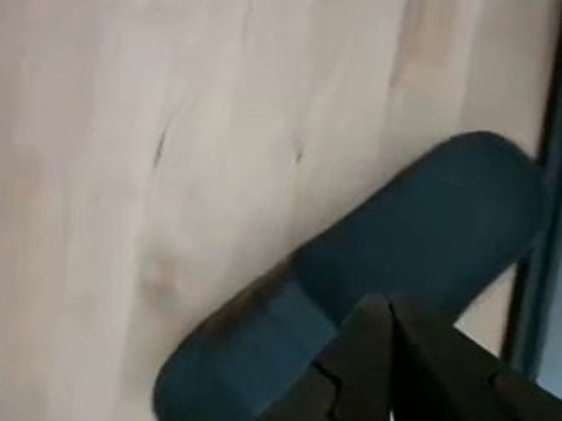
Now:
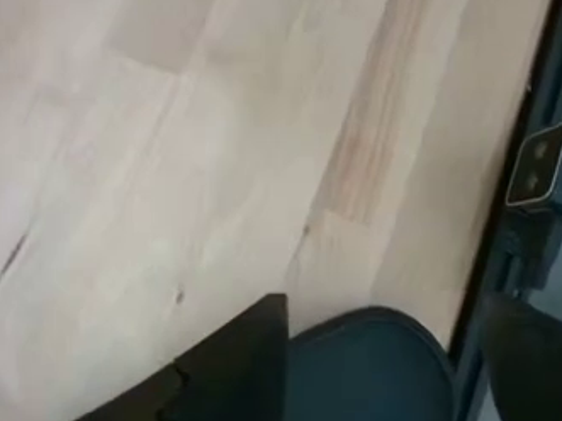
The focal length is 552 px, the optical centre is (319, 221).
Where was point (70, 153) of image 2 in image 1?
[183, 57]
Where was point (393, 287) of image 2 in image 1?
[477, 113]
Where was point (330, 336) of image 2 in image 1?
[431, 163]
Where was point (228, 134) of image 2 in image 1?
[309, 11]
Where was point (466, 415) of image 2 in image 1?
[558, 213]
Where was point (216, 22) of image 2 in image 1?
out of view
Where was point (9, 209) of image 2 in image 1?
[148, 113]
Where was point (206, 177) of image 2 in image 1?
[299, 53]
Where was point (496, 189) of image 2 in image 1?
out of view
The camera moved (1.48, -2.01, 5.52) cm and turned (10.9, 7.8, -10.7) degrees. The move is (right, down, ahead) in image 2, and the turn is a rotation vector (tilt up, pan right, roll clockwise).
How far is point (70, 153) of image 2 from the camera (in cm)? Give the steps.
In image 1: (183, 57)
Lens distortion: small
Corrected for the turn = (183, 57) rotated by (-10.9, -7.8, 10.7) degrees = (132, 133)
Parallax in x = 132 - 70 = 62 px
Pixels from centre = 132 - 319 = -187 px
Depth = (focal length * move right - pixels from centre * move ahead) / parallax = (552 * 1.48 - (-187) * 5.52) / 62 = (816.96 - (-1032.24)) / 62 = 1849.2 / 62 = 29.8 cm
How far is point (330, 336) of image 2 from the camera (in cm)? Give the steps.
In image 1: (431, 163)
Lens distortion: small
Corrected for the turn = (431, 163) rotated by (-10.9, -7.8, 10.7) degrees = (354, 283)
Parallax in y = 283 - 336 = -53 px
Pixels from centre = 283 - 221 = 62 px
Depth = (focal length * move down - pixels from centre * move ahead) / parallax = (552 * (-2.01) - 62 * 5.52) / (-53) = (-1109.52 - 342.24) / (-53) = -1451.76 / (-53) = 27.4 cm
